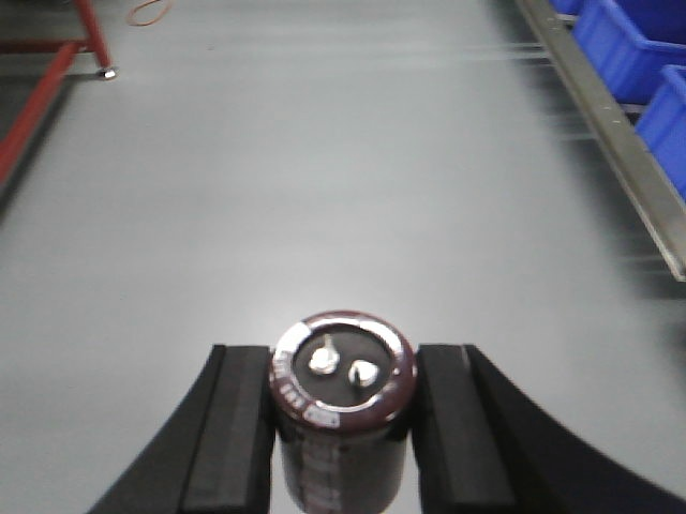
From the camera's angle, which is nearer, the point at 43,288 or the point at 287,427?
the point at 287,427

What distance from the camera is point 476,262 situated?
1.467 m

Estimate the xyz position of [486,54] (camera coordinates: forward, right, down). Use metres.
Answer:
(2.223, 0.599, -0.775)

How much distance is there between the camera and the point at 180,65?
2.046 metres

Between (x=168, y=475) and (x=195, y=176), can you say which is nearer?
(x=168, y=475)

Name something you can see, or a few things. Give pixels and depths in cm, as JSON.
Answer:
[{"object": "cylindrical capacitor", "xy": [341, 399], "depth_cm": 10.3}]

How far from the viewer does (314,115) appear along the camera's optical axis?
1.876 metres

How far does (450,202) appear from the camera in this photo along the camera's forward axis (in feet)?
5.318

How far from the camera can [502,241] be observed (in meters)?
1.526

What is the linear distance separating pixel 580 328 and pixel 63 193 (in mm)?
1482

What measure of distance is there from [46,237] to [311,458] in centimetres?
157.3

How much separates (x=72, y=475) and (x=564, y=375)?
1.085 metres

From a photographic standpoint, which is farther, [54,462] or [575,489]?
[54,462]

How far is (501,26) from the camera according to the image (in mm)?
2388

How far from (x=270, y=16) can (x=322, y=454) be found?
247.0cm

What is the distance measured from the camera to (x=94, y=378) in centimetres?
119.5

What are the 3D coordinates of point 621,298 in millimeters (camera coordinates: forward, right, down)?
(1415, 738, 156)

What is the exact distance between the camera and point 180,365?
122.5 cm
